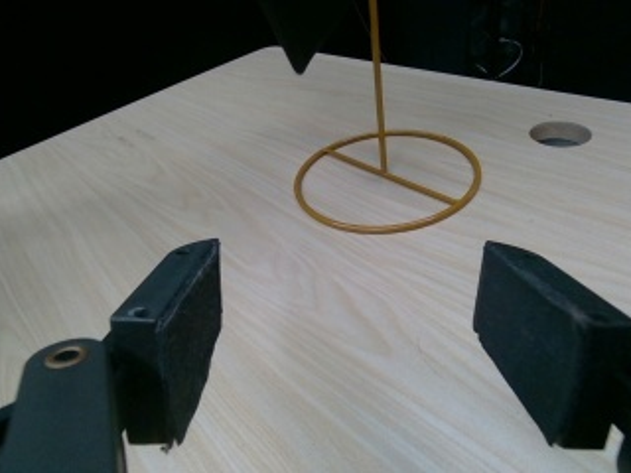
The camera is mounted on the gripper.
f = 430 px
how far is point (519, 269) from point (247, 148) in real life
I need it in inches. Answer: 16.3 in
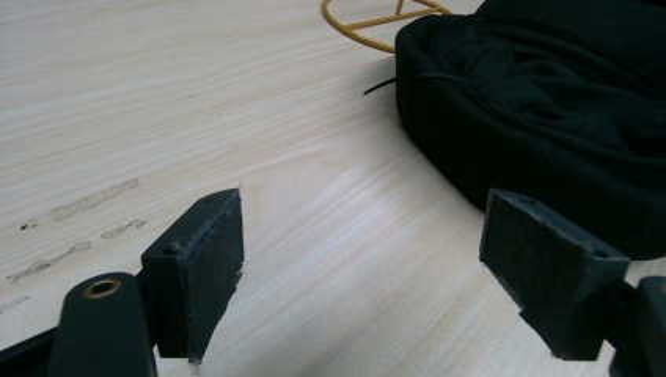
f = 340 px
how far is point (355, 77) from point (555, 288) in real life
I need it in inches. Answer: 9.4 in
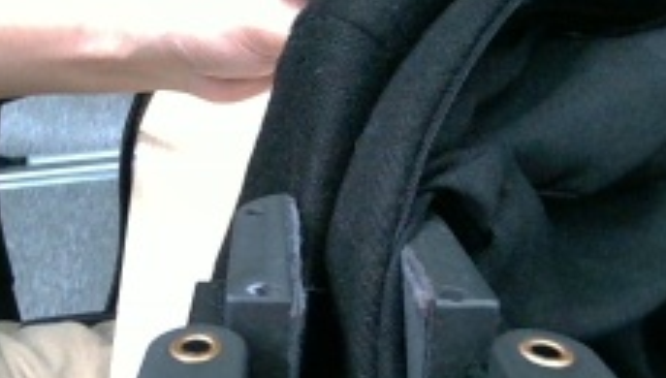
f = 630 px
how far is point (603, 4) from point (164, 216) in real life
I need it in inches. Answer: 10.8 in
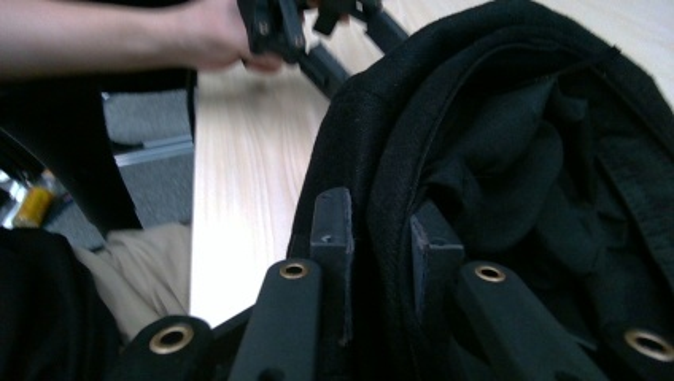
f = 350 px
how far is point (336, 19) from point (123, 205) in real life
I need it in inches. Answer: 16.2 in
